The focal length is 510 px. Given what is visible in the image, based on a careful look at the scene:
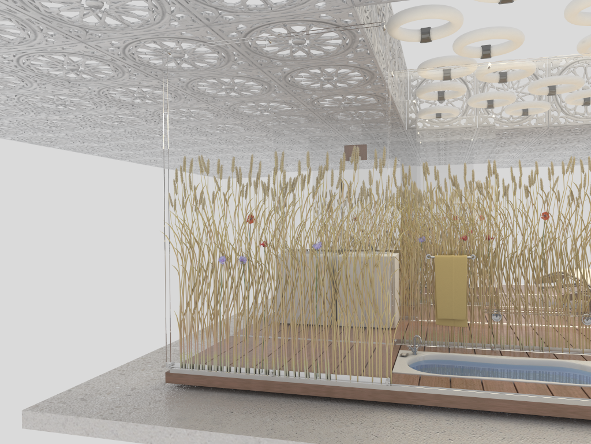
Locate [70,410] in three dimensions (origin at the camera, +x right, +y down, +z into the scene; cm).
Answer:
(-164, 137, 373)

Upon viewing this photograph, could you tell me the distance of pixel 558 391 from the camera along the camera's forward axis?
3513 mm

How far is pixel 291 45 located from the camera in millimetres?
3856

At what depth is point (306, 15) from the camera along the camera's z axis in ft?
13.1

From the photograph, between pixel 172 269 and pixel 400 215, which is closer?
pixel 172 269

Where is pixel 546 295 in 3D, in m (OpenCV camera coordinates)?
(2.21, 0.65, 4.51)

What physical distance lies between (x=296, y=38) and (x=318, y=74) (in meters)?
0.33

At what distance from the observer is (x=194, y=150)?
408 centimetres

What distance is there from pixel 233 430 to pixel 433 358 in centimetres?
202

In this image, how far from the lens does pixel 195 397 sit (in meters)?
3.97

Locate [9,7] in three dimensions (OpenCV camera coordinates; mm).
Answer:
(-2119, -1585, 3793)

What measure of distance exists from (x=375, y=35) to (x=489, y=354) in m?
2.86

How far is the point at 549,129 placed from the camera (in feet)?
14.8

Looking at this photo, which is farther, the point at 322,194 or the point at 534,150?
the point at 534,150

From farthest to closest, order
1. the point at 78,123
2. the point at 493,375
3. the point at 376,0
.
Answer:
the point at 78,123
the point at 493,375
the point at 376,0

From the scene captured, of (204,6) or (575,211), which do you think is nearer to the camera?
(204,6)

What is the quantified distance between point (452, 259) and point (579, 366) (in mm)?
1316

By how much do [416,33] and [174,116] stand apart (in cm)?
264

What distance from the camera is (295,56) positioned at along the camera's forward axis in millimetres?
3843

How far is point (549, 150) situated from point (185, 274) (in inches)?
130

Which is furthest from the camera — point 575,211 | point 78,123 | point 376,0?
point 78,123

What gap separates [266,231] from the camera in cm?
392

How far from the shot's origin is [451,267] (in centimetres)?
465
